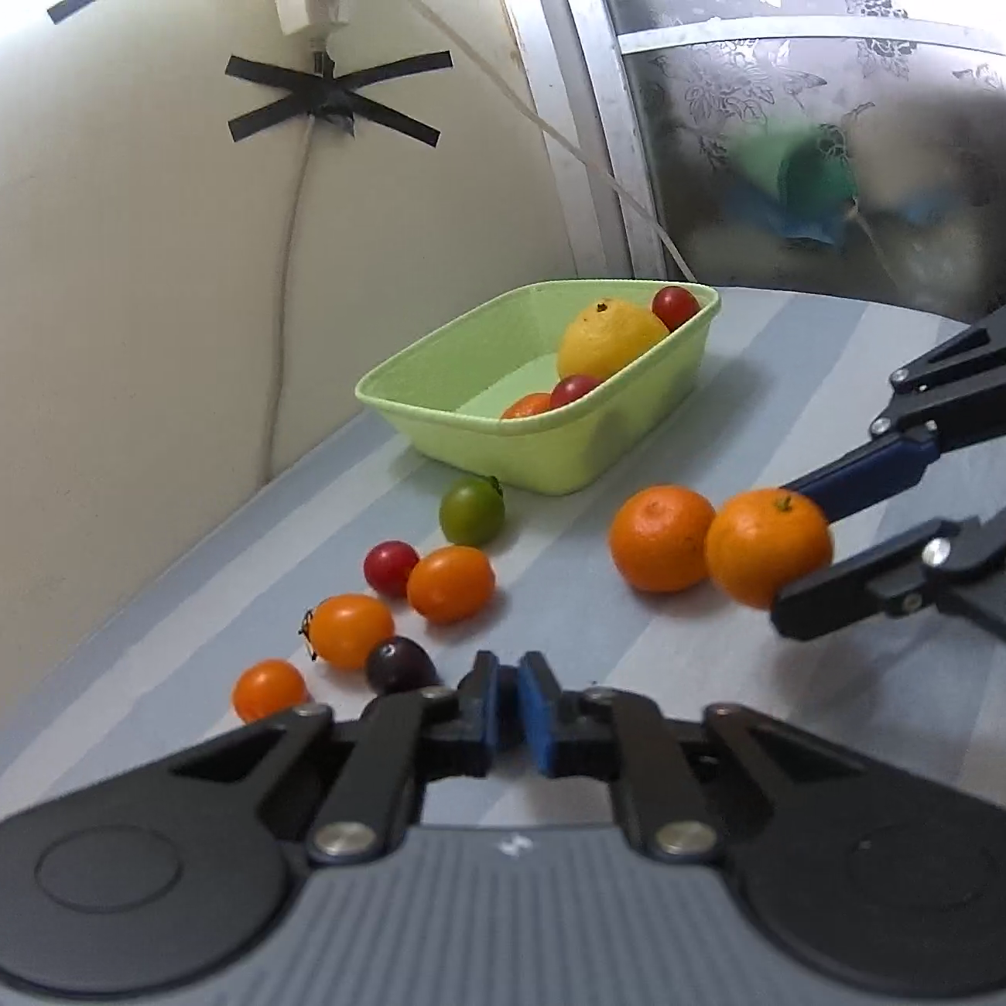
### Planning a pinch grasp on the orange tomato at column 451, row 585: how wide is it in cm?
3.6

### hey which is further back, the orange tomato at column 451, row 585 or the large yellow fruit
large yellow fruit

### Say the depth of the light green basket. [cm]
38.1

